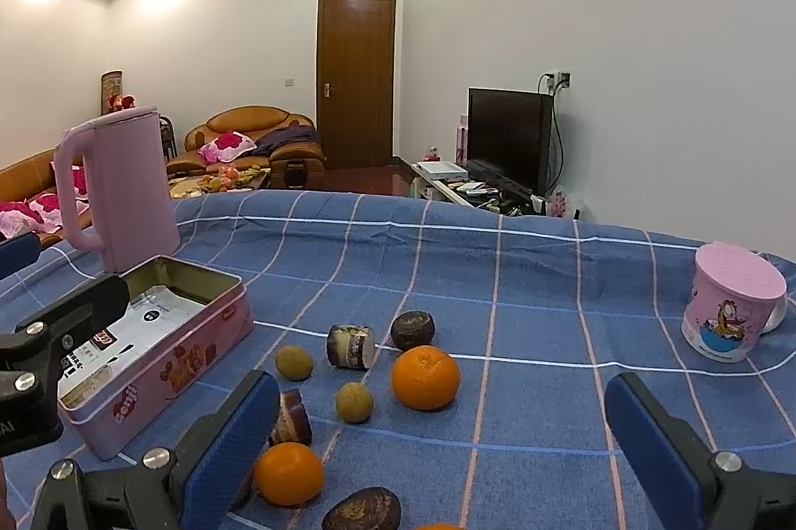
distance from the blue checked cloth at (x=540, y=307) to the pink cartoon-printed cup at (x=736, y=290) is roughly 19.6cm
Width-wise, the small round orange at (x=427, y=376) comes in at 4.6cm.
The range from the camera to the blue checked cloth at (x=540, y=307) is 38.7cm.
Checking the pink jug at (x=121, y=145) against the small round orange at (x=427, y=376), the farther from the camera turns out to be the pink jug.
